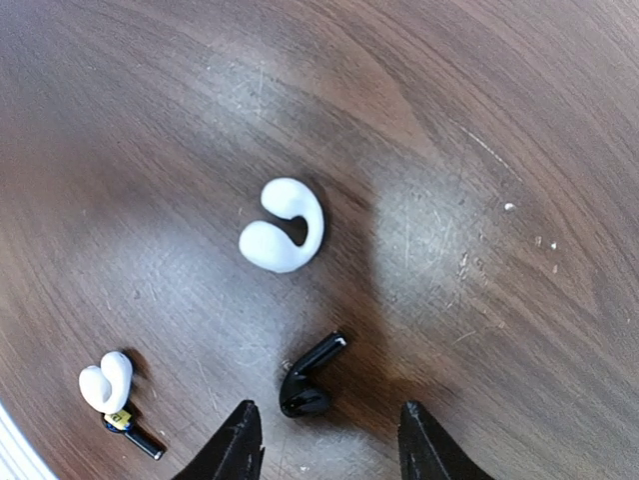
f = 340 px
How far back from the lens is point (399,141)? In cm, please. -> Point (399,141) sits about 10.3 centimeters away.
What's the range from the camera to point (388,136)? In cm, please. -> Looks like 10.4 centimeters.
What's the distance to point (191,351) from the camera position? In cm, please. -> Depth: 11.3 centimeters.
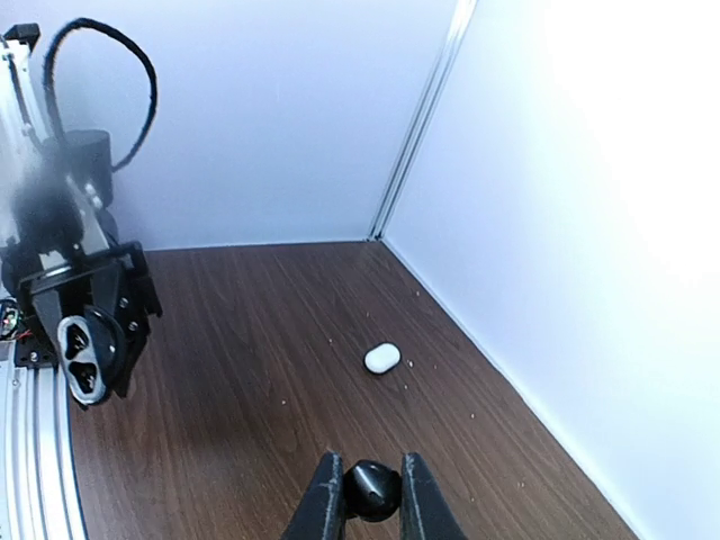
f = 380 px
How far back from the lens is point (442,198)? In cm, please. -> Point (442,198) sits about 86.1 centimeters away.
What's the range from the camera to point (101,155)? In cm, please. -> Looks like 23.9 centimeters.
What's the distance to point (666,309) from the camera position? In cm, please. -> Depth: 47.1 centimeters.
